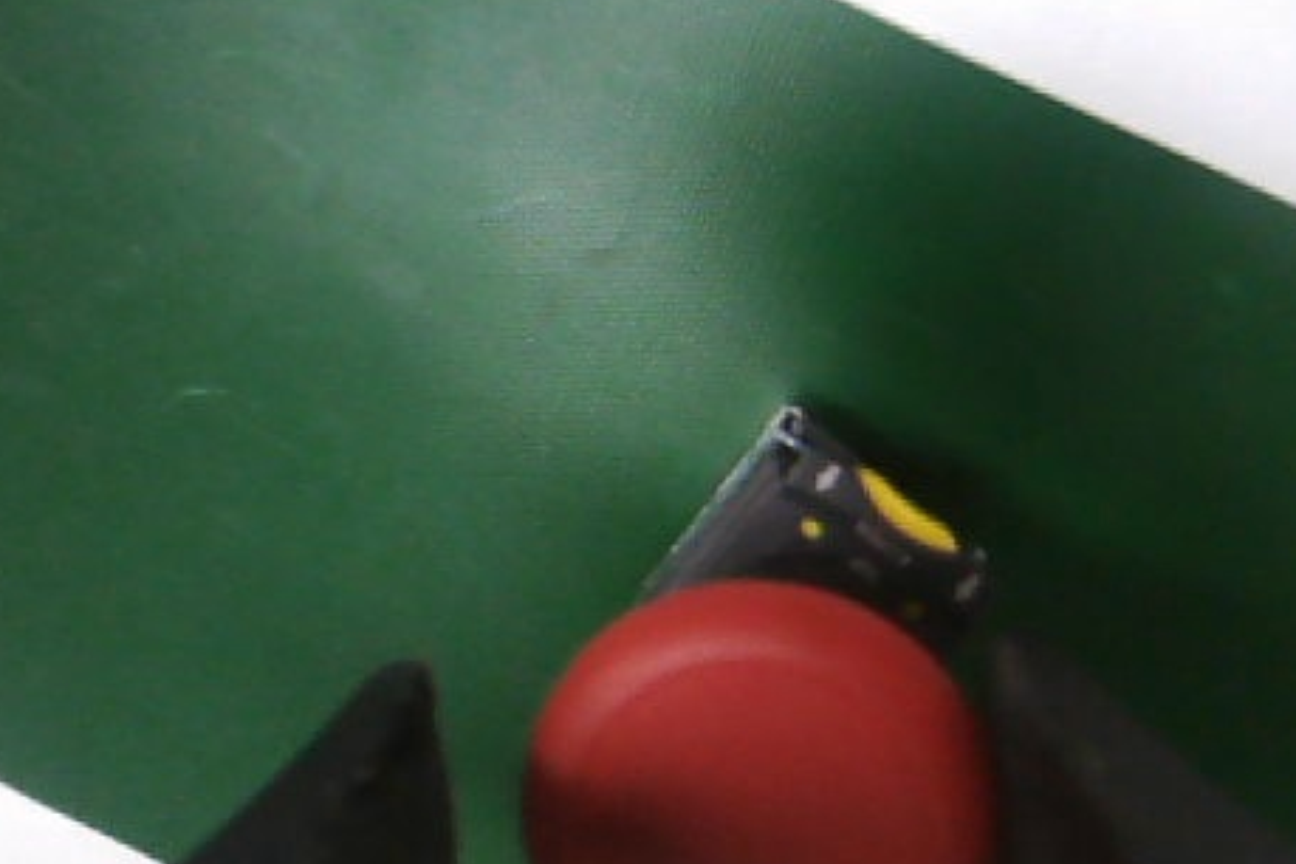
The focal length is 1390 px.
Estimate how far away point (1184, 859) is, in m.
0.079
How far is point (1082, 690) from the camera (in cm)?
10.2
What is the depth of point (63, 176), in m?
0.186
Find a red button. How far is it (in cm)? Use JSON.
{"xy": [763, 823], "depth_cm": 10.9}
